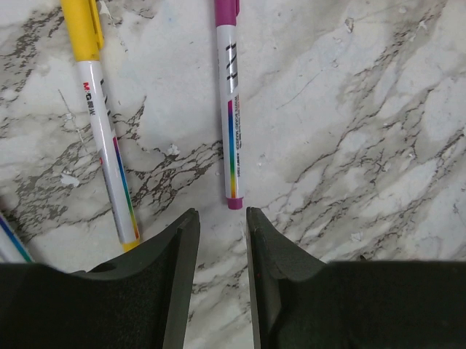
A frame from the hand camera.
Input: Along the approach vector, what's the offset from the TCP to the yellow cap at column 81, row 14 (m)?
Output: 0.055 metres.
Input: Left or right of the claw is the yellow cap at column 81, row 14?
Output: Left.
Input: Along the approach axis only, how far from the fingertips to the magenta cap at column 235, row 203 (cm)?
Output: 1.5 centimetres.
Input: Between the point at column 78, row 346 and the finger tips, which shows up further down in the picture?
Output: The point at column 78, row 346.
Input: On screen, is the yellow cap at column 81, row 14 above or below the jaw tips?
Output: Above.
